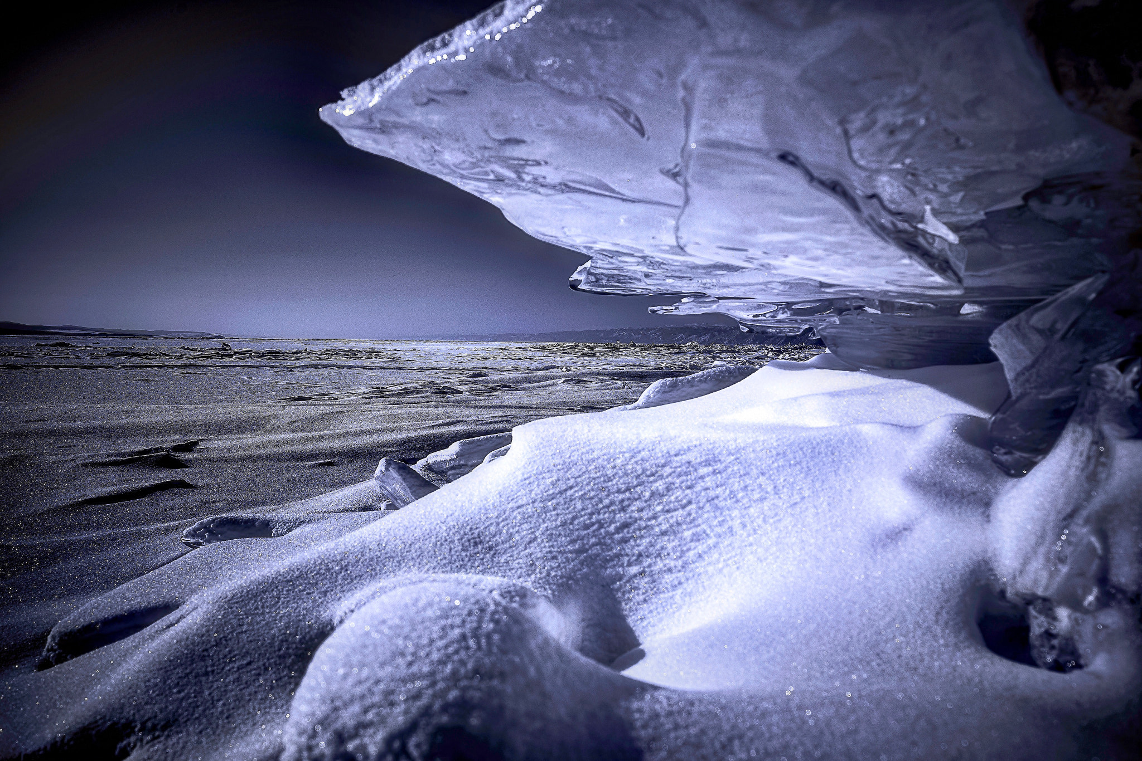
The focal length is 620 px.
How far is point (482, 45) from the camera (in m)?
0.75
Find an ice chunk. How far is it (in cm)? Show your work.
Pixel: (688, 386)
Endpoints: (615, 408), (756, 367)
Apparent size = √((756 - 615)² + (408 - 367)²) = 147 px
Physical size ≈ 40.0 cm
Distance from the camera = focal length · physical size / apparent size = 620 · 40.0 / 147 = 168.7 cm
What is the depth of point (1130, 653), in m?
0.66
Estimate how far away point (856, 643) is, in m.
0.69
